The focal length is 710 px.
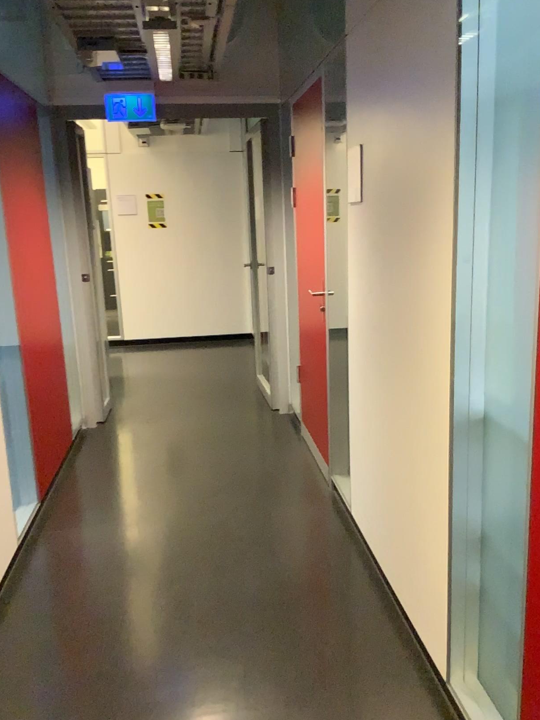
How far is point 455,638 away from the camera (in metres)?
2.05

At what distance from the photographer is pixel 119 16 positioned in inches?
123

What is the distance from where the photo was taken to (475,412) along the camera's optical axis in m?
1.92

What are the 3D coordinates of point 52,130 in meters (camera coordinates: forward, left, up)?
(4.21, 1.28, 1.35)

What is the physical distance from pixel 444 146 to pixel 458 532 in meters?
1.05

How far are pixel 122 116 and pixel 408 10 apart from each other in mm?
2975

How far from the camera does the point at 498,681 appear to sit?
80.4 inches

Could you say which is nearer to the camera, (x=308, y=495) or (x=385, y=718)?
(x=385, y=718)

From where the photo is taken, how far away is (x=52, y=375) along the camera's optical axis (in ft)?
12.9

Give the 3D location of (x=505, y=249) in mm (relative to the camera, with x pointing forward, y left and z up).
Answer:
(1847, -617, 290)

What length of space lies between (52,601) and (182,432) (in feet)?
7.02

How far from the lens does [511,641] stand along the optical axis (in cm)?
202

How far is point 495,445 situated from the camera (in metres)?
1.94

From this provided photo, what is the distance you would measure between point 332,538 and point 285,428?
5.63ft

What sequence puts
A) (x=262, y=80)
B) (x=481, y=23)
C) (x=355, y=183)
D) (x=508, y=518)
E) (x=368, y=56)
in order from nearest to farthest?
(x=481, y=23) < (x=508, y=518) < (x=368, y=56) < (x=355, y=183) < (x=262, y=80)

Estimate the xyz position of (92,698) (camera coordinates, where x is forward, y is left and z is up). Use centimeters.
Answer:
(220, 55, -105)

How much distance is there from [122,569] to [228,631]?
2.27 ft

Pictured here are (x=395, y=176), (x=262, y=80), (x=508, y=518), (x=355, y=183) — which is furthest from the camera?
(x=262, y=80)

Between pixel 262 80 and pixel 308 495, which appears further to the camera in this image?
pixel 262 80

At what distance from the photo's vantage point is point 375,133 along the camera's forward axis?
2.47 m

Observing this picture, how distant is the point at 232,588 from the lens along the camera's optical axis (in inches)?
111

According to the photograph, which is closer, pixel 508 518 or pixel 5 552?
pixel 508 518

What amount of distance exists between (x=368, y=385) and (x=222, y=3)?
1.77m
